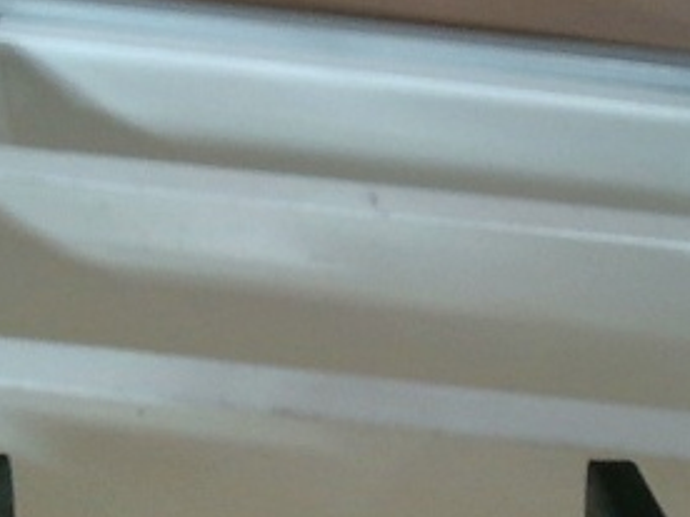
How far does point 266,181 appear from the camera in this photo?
0.259 m

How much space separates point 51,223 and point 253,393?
0.093 metres

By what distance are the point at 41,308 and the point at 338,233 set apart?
92 mm

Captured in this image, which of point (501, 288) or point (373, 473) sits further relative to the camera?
point (501, 288)

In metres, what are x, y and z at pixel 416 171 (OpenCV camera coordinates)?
(0.024, -0.030, 0.327)

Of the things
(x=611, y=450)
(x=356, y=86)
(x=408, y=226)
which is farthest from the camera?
(x=356, y=86)

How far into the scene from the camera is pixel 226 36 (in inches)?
12.21

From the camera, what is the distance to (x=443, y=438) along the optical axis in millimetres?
207

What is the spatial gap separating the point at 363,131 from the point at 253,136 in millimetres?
37

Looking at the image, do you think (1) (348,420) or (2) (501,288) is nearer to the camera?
(1) (348,420)

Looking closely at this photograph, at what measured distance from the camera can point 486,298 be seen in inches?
10.64

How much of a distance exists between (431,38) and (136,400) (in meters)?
0.160

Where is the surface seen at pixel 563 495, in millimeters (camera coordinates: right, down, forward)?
(47, 51, 215)

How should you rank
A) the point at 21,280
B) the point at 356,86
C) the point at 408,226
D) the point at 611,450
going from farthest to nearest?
1. the point at 356,86
2. the point at 21,280
3. the point at 408,226
4. the point at 611,450

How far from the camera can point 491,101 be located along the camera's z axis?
307 mm

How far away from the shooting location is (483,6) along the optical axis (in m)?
0.311

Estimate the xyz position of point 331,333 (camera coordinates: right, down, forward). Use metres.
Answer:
(-0.004, 0.021, 0.284)

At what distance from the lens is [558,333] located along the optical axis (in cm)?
27.6

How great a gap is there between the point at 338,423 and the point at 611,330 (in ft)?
0.338

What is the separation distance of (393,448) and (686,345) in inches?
4.31

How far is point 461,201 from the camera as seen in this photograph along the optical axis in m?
0.257

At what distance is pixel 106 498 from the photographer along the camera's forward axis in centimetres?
22.7
